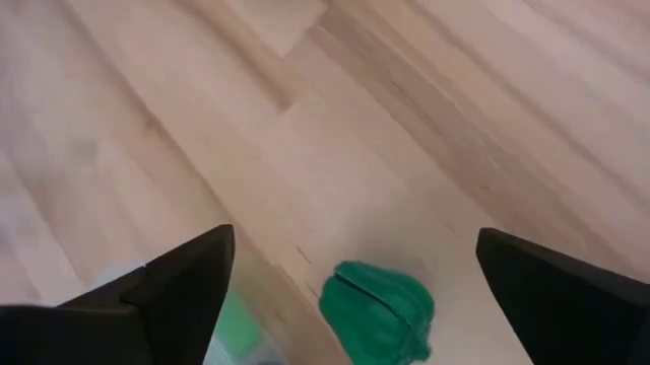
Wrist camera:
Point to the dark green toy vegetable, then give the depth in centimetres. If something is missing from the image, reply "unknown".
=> (378, 310), 14 cm
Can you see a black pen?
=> no
